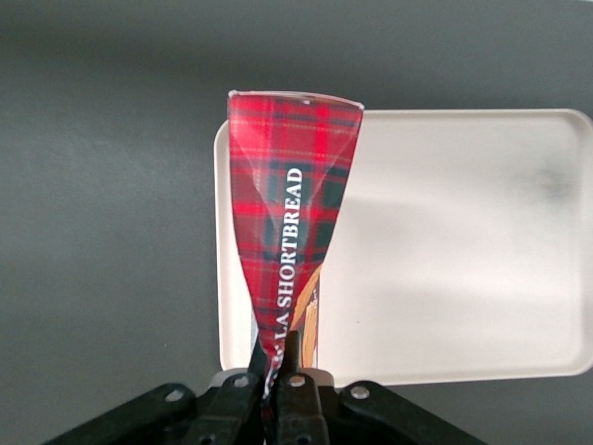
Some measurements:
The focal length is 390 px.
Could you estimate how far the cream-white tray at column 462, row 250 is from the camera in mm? 384 millimetres
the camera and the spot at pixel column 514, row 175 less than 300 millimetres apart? Nope
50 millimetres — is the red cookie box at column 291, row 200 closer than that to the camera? Nope
